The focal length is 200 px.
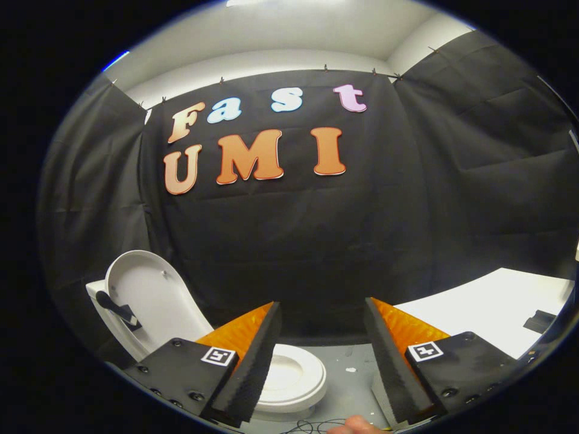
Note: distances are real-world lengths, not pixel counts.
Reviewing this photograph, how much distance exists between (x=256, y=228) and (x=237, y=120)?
0.841m

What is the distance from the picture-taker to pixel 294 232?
1.095 meters

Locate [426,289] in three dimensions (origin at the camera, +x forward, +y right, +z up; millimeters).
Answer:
(965, 860, -540)

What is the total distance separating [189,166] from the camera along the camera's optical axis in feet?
3.963

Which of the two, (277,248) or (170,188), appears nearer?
(277,248)

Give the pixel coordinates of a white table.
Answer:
[491,307]

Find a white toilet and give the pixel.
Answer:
[292, 377]

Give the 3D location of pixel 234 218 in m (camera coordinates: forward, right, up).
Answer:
(1.144, -0.326, -0.008)

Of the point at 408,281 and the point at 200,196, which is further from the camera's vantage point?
the point at 200,196

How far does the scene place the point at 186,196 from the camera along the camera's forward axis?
3.946 feet

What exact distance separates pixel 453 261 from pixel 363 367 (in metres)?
0.908

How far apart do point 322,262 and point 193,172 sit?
1.066 metres

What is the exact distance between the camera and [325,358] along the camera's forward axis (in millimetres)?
917

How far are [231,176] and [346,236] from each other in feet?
2.598

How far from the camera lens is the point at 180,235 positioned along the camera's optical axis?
3.994 feet

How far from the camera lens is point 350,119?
3.480 feet

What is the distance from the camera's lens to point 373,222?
3.390ft

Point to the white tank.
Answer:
[105, 307]

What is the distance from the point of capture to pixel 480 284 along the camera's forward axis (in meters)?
0.392

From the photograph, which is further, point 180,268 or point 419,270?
point 180,268
